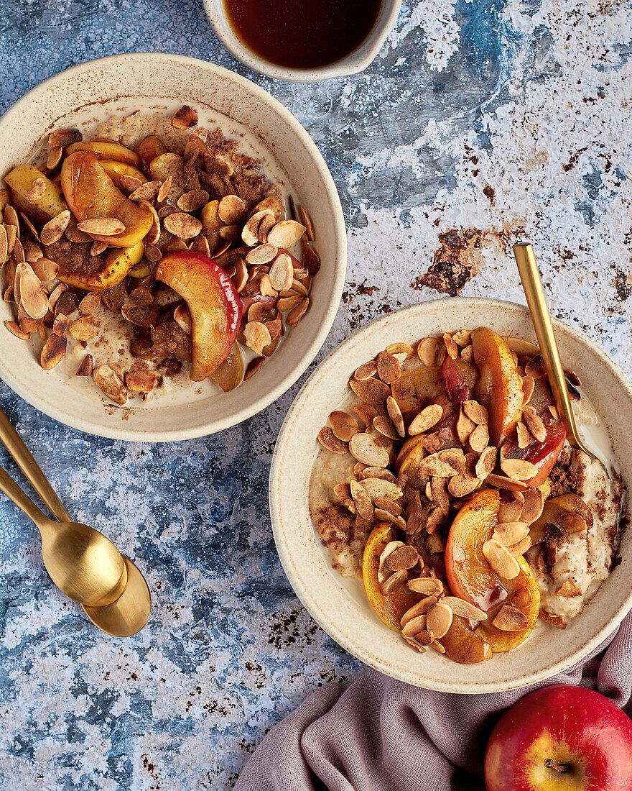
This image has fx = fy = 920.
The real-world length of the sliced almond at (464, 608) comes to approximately 0.023m.
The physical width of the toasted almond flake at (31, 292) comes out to 0.014m.
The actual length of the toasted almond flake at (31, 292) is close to 0.028m.
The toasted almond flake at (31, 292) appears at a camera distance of 0.426m.
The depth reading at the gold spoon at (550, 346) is 0.425m.
